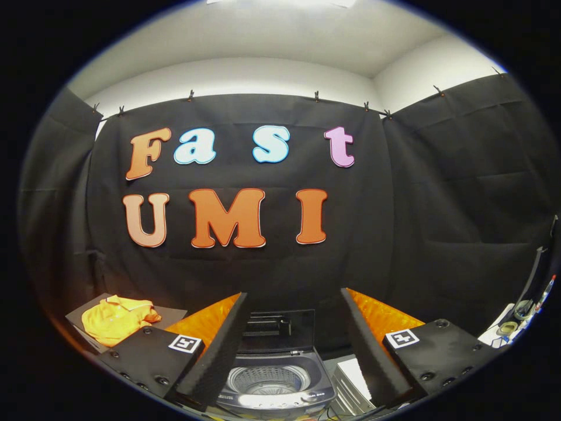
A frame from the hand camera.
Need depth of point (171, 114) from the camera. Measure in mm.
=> 900 millimeters
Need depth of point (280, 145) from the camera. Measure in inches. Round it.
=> 39 inches
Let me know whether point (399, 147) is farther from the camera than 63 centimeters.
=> Yep
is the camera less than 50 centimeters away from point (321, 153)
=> Nope
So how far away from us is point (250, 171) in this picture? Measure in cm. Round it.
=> 95 centimeters
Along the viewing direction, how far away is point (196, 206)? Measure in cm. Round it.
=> 90 centimeters
